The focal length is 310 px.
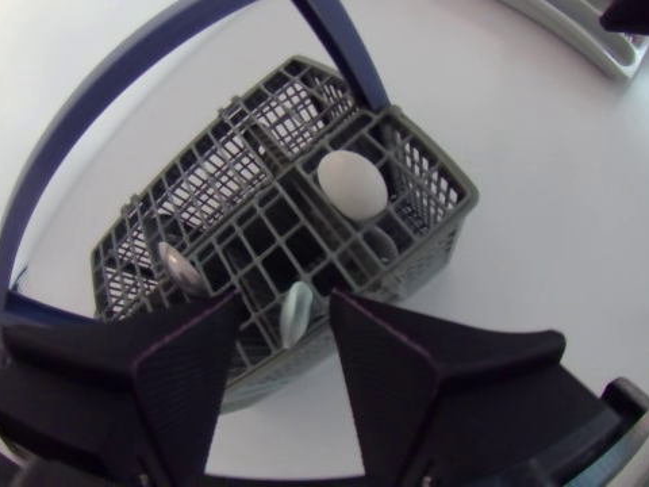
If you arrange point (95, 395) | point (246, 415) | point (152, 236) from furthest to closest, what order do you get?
point (246, 415), point (152, 236), point (95, 395)

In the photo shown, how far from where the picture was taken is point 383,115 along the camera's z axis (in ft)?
0.444

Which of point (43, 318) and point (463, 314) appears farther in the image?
point (463, 314)

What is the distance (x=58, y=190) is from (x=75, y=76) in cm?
24.9

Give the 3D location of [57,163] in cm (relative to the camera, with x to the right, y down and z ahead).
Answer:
(-8.3, -2.4, 6.6)

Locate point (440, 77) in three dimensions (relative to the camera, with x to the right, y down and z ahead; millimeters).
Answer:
(125, -167, 269)

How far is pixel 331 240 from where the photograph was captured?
0.432 feet

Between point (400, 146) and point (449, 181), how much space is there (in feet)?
0.089

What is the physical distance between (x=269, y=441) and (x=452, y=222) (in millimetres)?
229

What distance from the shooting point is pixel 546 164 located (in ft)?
0.696

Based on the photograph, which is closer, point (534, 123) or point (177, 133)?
point (534, 123)

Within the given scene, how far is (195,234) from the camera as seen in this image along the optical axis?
0.155 metres

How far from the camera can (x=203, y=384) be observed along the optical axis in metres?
0.071

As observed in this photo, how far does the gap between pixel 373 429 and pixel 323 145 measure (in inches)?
4.75

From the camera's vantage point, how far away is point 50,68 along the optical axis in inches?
11.37

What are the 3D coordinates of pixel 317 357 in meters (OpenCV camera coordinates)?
(-0.004, 0.079, 0.201)

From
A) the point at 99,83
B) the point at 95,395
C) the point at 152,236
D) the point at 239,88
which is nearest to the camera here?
the point at 95,395

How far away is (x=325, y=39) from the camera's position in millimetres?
101

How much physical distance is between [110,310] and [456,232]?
0.212 m

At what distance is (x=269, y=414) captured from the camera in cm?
23.1

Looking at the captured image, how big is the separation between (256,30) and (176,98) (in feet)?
0.566

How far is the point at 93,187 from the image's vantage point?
429mm

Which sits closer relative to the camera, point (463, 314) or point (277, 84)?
point (277, 84)
